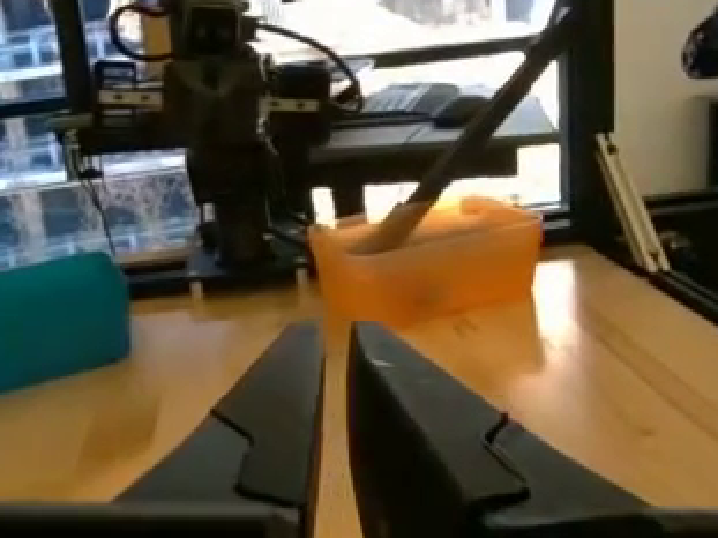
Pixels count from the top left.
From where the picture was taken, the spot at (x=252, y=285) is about 77 cm away.
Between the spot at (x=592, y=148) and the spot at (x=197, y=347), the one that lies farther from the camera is the spot at (x=592, y=148).
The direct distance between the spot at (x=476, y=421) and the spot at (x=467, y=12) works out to 348 cm.
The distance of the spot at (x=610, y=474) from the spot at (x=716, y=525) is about 43 cm.
